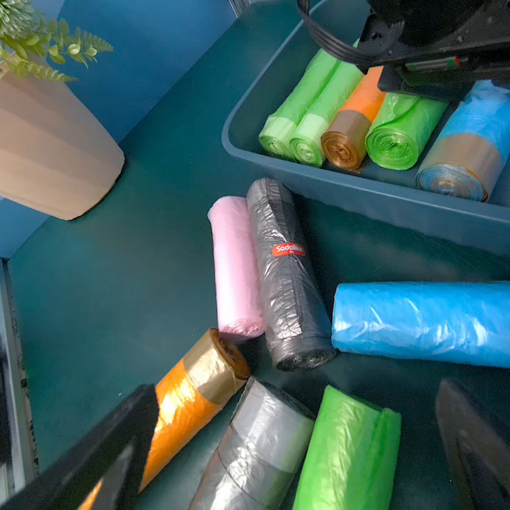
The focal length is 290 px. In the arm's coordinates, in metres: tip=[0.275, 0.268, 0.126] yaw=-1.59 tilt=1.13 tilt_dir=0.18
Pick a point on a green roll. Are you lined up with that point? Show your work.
Green roll: pixel (349, 446)
Where the gripper would land if it went straight down: (348, 431)
Offset right in the picture ~ -0.001 m
Offset up in the picture ~ -0.007 m
Picture right, in the arm's axes = (cos(yaw), sin(yaw)) = (cos(-1.59), sin(-1.59)) = (-0.019, -1.000)
Picture up, in the arm's axes = (-sin(yaw), cos(yaw)) = (1.000, -0.019)
Move = offset right * picture right + offset up * picture up = -0.001 * (-0.019, -1.000) + (-0.007) * (1.000, -0.019) = (-0.007, 0.001) m
Goal = tip + move = (0.275, 0.268) + (-0.007, 0.001) = (0.268, 0.269) m
Distance to move = sqrt((-0.007)**2 + 0.001**2) = 0.007 m
Lined up (within 0.02 m)? 0.007 < 0.02, so yes
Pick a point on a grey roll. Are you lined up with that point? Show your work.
Grey roll: pixel (262, 446)
Where the gripper would land if it went straight down: (348, 431)
Offset right in the picture ~ -0.051 m
Offset up in the picture ~ -0.006 m
Picture right, in the arm's axes = (cos(yaw), sin(yaw)) = (cos(-1.59), sin(-1.59)) = (-0.019, -1.000)
Picture up, in the arm's axes = (-sin(yaw), cos(yaw)) = (1.000, -0.019)
Move = offset right * picture right + offset up * picture up = -0.051 * (-0.019, -1.000) + (-0.006) * (1.000, -0.019) = (-0.005, 0.051) m
Goal = tip + move = (0.275, 0.268) + (-0.005, 0.051) = (0.270, 0.319) m
Distance to move = sqrt((-0.005)**2 + 0.051**2) = 0.051 m
Lined up (within 0.02 m)? 0.051 >= 0.02, so no
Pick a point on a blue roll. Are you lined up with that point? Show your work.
Blue roll: pixel (473, 132)
Where the gripper would land if it went straight down: (348, 431)
Offset right in the picture ~ 0.110 m
Offset up in the picture ~ 0.160 m
Picture right, in the arm's axes = (cos(yaw), sin(yaw)) = (cos(-1.59), sin(-1.59)) = (-0.019, -1.000)
Picture up, in the arm's axes = (-sin(yaw), cos(yaw)) = (1.000, -0.019)
Move = offset right * picture right + offset up * picture up = 0.110 * (-0.019, -1.000) + 0.160 * (1.000, -0.019) = (0.158, -0.113) m
Goal = tip + move = (0.275, 0.268) + (0.158, -0.113) = (0.433, 0.155) m
Distance to move = sqrt(0.158**2 + (-0.113)**2) = 0.194 m
Lined up (within 0.02 m)? 0.194 >= 0.02, so no
